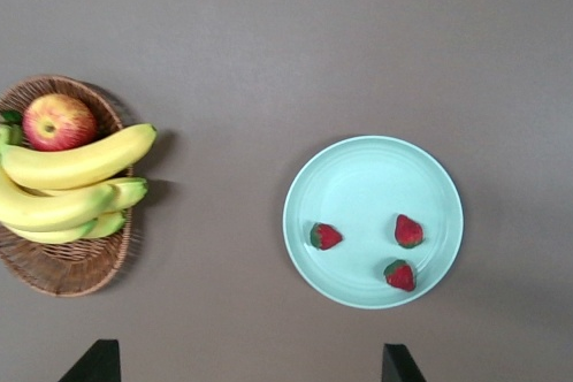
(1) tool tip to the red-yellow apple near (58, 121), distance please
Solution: Approximately 0.435 m.
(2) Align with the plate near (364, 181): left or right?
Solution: Right.
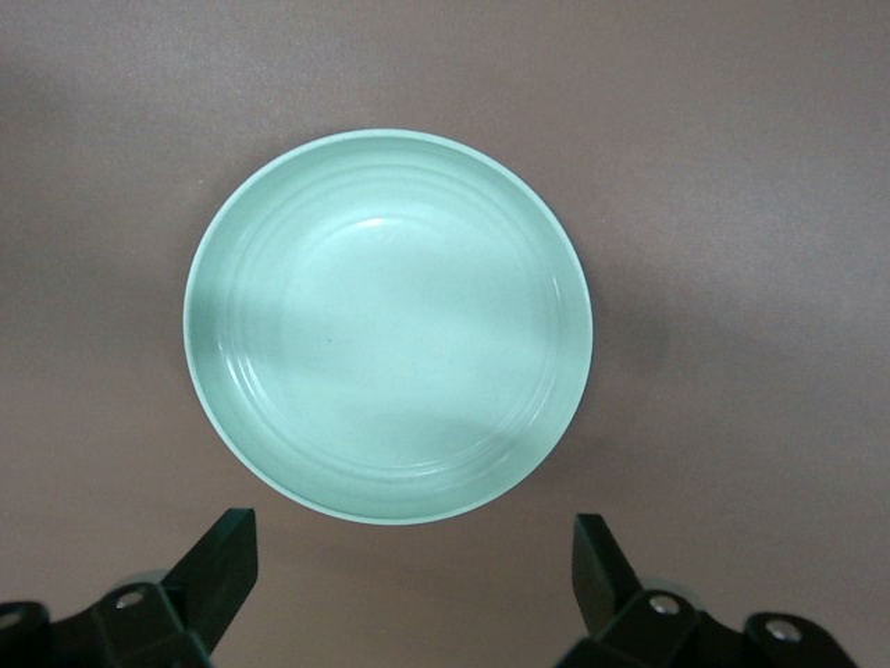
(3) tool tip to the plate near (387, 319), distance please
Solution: Approximately 0.141 m.
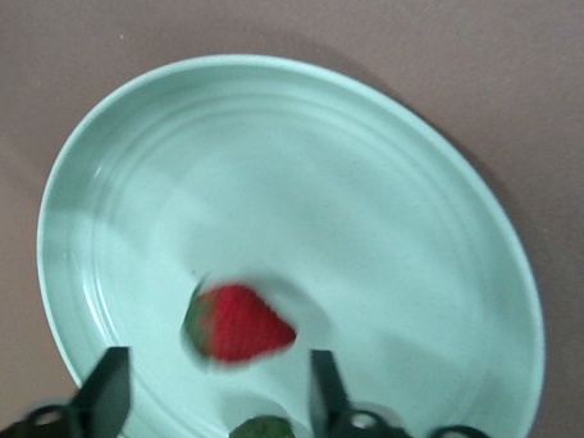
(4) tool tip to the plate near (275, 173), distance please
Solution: Approximately 0.080 m.
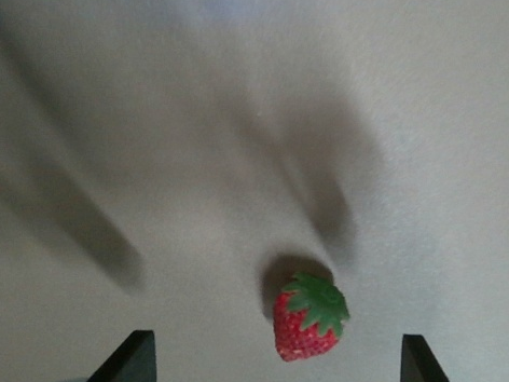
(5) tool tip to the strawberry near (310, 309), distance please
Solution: Approximately 0.024 m.
